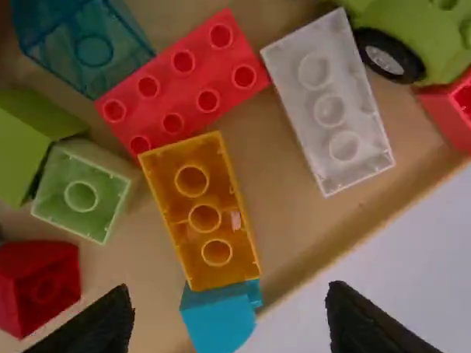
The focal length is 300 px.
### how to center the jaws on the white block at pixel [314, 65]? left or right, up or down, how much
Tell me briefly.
Translate 3.1 cm to the right and 6.5 cm up.

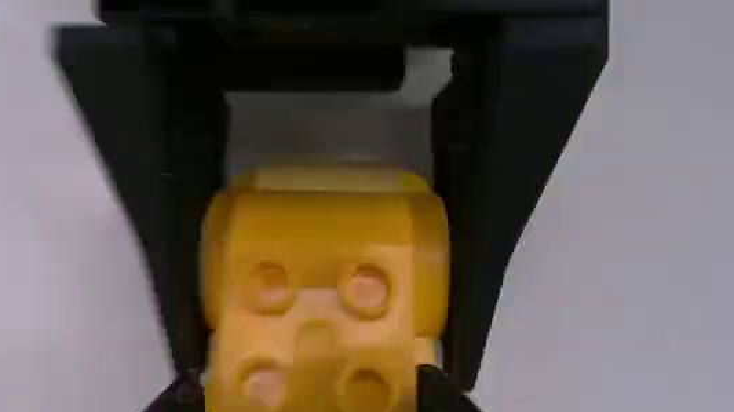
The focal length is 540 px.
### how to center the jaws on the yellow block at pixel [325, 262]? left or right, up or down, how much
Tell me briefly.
Translate 0.3 cm to the right and 2.3 cm up.

